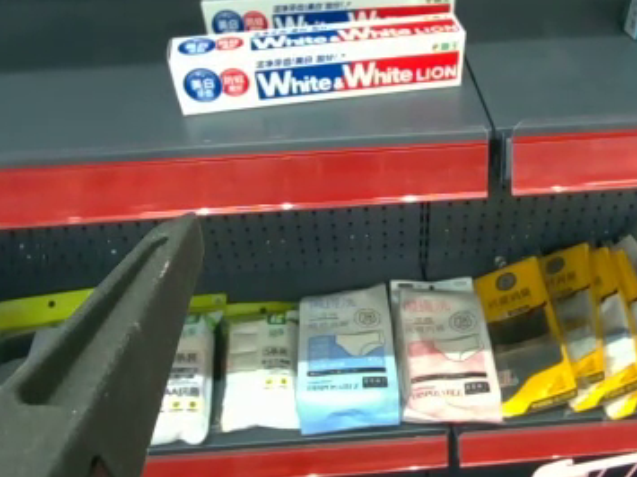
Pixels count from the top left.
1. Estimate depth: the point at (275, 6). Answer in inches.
Maybe 19.2 in.
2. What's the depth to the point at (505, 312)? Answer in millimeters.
777 mm.
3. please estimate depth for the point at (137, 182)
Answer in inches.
Close to 15.7 in.
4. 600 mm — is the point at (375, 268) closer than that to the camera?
No
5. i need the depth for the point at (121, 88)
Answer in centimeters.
I'd estimate 47.6 cm.
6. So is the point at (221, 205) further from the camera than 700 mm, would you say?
No
